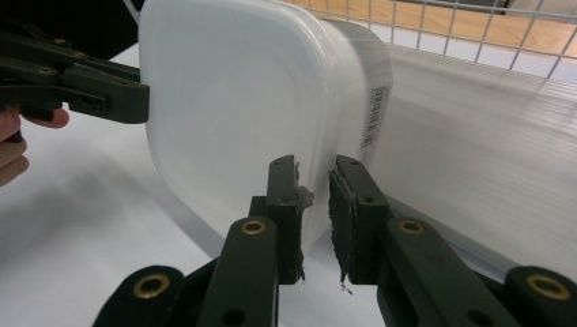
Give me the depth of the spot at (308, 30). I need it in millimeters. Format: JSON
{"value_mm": 93}

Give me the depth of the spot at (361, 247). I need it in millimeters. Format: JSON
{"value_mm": 75}

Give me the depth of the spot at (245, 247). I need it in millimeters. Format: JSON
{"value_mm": 62}

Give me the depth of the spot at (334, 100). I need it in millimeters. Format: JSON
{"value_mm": 92}

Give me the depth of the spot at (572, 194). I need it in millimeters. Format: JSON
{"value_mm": 164}

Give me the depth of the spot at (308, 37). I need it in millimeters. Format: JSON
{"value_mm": 92}

